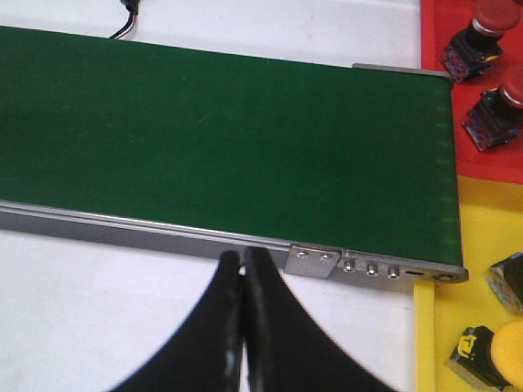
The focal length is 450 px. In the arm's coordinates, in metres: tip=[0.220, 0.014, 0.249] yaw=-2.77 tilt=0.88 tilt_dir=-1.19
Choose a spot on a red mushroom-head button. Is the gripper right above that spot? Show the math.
Red mushroom-head button: at (496, 12)
Going straight down, the gripper lands at: (258, 360)
Offset right in the picture ≈ 0.201 m
Offset up in the picture ≈ 0.255 m
Picture right, in the arm's axes = (cos(yaw), sin(yaw)) = (cos(-2.77), sin(-2.77)) = (-0.932, -0.363)
Picture up, in the arm's axes = (-sin(yaw), cos(yaw)) = (0.363, -0.932)
Move = offset right * picture right + offset up * picture up = 0.201 * (-0.932, -0.363) + 0.255 * (0.363, -0.932) = (-0.095, -0.311) m
Goal = tip + move = (0.220, 0.014) + (-0.095, -0.311) = (0.125, -0.297) m
Length of the move = sqrt((-0.095)^2 + (-0.311)^2) = 0.325 m
Lined up (within 0.02 m)? 0.325 >= 0.02, so no
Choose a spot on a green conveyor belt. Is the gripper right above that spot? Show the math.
Green conveyor belt: at (297, 151)
Going straight down, the gripper lands at: (258, 360)
Offset right in the picture ≈ 0.031 m
Offset up in the picture ≈ 0.136 m
Picture right, in the arm's axes = (cos(yaw), sin(yaw)) = (cos(-2.77), sin(-2.77)) = (-0.932, -0.363)
Picture up, in the arm's axes = (-sin(yaw), cos(yaw)) = (0.363, -0.932)
Move = offset right * picture right + offset up * picture up = 0.031 * (-0.932, -0.363) + 0.136 * (0.363, -0.932) = (0.020, -0.138) m
Goal = tip + move = (0.220, 0.014) + (0.020, -0.138) = (0.240, -0.124) m
Length of the move = sqrt(0.020^2 + (-0.138)^2) = 0.139 m
Lined up (within 0.02 m)? 0.139 >= 0.02, so no
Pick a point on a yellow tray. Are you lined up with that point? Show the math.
Yellow tray: at (498, 211)
Going straight down, the gripper lands at: (258, 360)
Offset right in the picture ≈ 0.199 m
Offset up in the picture ≈ 0.117 m
Picture right, in the arm's axes = (cos(yaw), sin(yaw)) = (cos(-2.77), sin(-2.77)) = (-0.932, -0.363)
Picture up, in the arm's axes = (-sin(yaw), cos(yaw)) = (0.363, -0.932)
Move = offset right * picture right + offset up * picture up = 0.199 * (-0.932, -0.363) + 0.117 * (0.363, -0.932) = (-0.143, -0.181) m
Goal = tip + move = (0.220, 0.014) + (-0.143, -0.181) = (0.077, -0.167) m
Length of the move = sqrt((-0.143)^2 + (-0.181)^2) = 0.231 m
Lined up (within 0.02 m)? 0.231 >= 0.02, so no
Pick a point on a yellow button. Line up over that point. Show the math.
Yellow button: at (515, 342)
Going straight down, the gripper lands at: (258, 360)
Offset right in the picture ≈ 0.146 m
Offset up in the picture ≈ 0.006 m
Picture right, in the arm's axes = (cos(yaw), sin(yaw)) = (cos(-2.77), sin(-2.77)) = (-0.932, -0.363)
Picture up, in the arm's axes = (-sin(yaw), cos(yaw)) = (0.363, -0.932)
Move = offset right * picture right + offset up * picture up = 0.146 * (-0.932, -0.363) + 0.006 * (0.363, -0.932) = (-0.134, -0.059) m
Goal = tip + move = (0.220, 0.014) + (-0.134, -0.059) = (0.086, -0.045) m
Length of the move = sqrt((-0.134)^2 + (-0.059)^2) = 0.146 m
Lined up already (within 0.02 m)? 0.146 >= 0.02, so no
